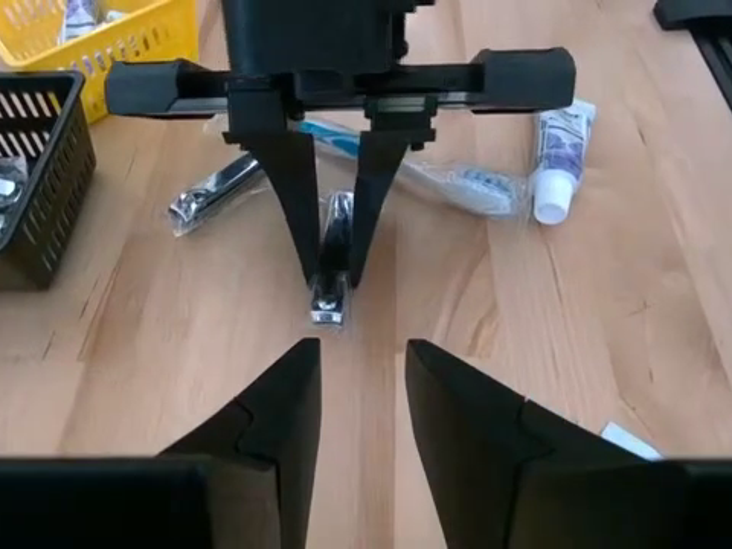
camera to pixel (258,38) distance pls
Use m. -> 0.156m
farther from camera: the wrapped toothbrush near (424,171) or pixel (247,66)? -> The wrapped toothbrush near (424,171)
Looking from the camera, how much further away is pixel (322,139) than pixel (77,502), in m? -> 0.242m
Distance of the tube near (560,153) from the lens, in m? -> 0.262m
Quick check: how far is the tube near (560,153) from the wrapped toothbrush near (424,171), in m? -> 0.069m
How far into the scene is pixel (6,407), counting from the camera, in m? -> 0.195m
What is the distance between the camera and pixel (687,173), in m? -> 0.280m
